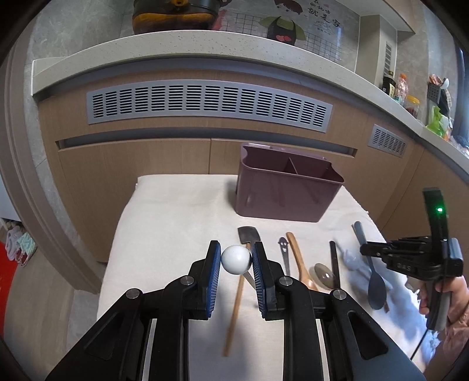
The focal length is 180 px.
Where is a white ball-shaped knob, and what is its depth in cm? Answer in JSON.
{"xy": [235, 259], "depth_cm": 10.4}
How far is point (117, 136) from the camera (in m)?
0.337
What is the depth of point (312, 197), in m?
0.291
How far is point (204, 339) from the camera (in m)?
0.153
